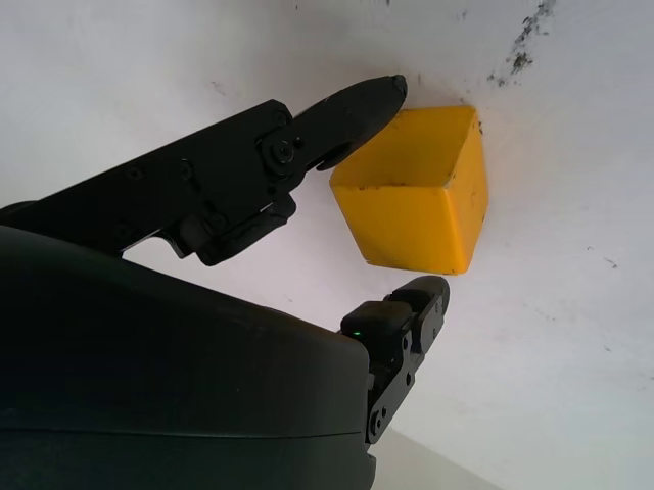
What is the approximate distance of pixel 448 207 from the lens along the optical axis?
0.429ft

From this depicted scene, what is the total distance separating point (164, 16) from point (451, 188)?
15.7cm

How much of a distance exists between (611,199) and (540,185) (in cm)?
2.6

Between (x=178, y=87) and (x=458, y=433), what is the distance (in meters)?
0.443

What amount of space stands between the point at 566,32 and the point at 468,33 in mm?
29

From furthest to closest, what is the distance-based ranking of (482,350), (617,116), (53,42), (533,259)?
(482,350) → (53,42) → (533,259) → (617,116)

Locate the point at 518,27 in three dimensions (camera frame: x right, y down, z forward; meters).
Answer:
(0.057, -0.069, 0.124)

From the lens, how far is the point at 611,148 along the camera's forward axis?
14.1 centimetres

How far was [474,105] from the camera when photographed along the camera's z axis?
0.494 ft

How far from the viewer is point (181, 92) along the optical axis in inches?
8.53

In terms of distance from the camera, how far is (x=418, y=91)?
15.6 centimetres

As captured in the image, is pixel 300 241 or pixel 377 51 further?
pixel 300 241

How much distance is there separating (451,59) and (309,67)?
60 mm

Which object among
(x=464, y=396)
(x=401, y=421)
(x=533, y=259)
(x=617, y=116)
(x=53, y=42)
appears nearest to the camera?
(x=617, y=116)

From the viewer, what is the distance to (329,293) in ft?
1.062

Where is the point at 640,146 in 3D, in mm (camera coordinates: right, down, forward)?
(104, -34, 136)

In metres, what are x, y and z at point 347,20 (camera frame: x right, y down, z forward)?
(0.005, -0.083, 0.147)

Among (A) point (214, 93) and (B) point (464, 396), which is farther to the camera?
(B) point (464, 396)

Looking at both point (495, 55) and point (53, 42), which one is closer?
point (495, 55)

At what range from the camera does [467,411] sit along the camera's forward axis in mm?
392

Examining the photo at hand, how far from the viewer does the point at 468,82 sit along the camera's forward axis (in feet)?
0.474

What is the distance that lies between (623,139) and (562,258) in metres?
0.068

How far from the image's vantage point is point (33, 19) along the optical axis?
0.752 ft
